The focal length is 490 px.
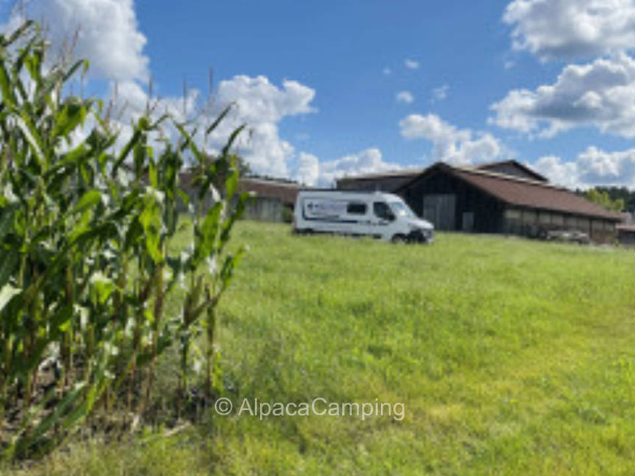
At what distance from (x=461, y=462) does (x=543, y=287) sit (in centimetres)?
742

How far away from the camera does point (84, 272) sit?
3178 mm

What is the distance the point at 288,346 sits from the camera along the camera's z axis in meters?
4.93

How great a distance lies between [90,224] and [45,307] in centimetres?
58

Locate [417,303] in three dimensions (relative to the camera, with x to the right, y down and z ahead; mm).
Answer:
(1453, 948, 7088)

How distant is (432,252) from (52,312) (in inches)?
537

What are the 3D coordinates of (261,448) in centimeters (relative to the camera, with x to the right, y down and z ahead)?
(-37, 140, 321)

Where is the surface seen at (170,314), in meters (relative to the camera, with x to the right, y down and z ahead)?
(-1.70, 0.89, 5.61)

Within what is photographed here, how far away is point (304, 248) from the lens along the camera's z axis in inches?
572

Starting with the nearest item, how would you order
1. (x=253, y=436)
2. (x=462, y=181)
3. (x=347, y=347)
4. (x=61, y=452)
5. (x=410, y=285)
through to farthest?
1. (x=61, y=452)
2. (x=253, y=436)
3. (x=347, y=347)
4. (x=410, y=285)
5. (x=462, y=181)

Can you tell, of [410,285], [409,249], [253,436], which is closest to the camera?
[253,436]

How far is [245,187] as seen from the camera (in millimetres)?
46295

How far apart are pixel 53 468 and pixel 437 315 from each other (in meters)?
4.98

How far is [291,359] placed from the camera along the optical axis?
4.59m

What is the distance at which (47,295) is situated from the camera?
281 centimetres

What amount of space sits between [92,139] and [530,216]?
35532 millimetres

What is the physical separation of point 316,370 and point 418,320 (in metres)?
2.26

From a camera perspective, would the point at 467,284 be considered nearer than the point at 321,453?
No

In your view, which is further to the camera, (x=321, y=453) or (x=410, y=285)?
(x=410, y=285)

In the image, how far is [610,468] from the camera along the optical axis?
123 inches

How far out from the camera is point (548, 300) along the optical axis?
8.68 m

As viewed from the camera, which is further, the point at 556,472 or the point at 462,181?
the point at 462,181

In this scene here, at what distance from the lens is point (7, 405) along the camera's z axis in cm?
317
